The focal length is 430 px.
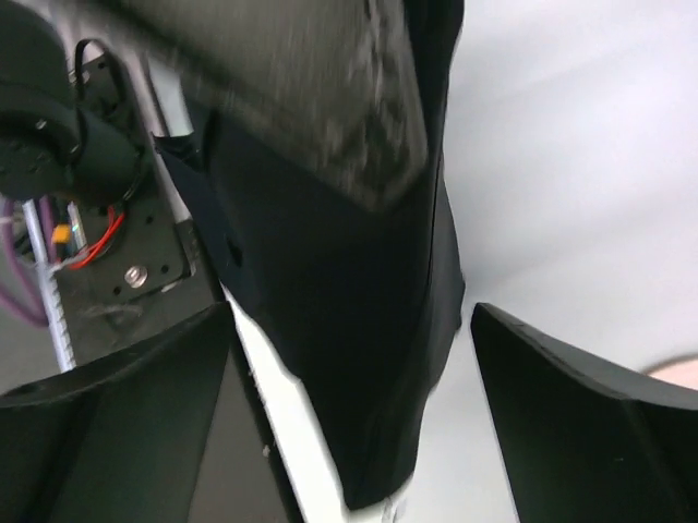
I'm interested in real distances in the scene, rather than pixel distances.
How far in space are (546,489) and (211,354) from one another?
95mm

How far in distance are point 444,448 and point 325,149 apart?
0.25 m

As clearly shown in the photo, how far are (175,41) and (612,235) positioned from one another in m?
0.29

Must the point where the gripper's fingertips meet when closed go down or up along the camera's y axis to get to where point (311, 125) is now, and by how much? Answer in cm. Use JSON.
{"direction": "up", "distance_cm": 3.9}

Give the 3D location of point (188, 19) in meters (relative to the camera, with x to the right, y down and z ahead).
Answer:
(-0.025, -0.037, 0.063)

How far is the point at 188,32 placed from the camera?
6.4 cm

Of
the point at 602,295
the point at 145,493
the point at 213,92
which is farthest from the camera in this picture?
the point at 602,295

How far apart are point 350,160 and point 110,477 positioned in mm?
71

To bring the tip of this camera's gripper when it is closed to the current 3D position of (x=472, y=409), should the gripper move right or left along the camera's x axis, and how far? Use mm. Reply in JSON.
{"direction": "right", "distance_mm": 77}

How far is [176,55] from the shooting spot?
66 millimetres

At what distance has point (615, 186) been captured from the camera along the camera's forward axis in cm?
27.9

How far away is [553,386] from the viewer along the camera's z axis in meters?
0.09

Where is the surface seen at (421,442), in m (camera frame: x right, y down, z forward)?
(0.043, 0.115, 0.273)

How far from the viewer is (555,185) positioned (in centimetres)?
28.6

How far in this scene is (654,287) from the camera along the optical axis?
0.27m

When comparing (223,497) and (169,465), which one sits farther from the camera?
(223,497)

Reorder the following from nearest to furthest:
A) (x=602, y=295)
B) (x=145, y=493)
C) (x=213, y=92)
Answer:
(x=213, y=92) < (x=145, y=493) < (x=602, y=295)

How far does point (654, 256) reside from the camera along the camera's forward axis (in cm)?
26.8

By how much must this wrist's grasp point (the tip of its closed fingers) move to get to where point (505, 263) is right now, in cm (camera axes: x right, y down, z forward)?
(10.2, -1.8, 13.4)

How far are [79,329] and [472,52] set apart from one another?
0.36 meters

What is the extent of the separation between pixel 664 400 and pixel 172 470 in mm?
103

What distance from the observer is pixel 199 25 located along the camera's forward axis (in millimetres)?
64

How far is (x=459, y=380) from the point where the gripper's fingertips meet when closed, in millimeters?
156

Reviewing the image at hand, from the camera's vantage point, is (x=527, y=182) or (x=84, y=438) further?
(x=527, y=182)

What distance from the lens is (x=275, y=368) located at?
0.30 metres

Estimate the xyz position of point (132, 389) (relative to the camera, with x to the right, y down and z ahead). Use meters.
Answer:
(-0.044, 0.025, 0.084)

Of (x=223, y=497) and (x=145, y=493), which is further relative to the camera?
(x=223, y=497)
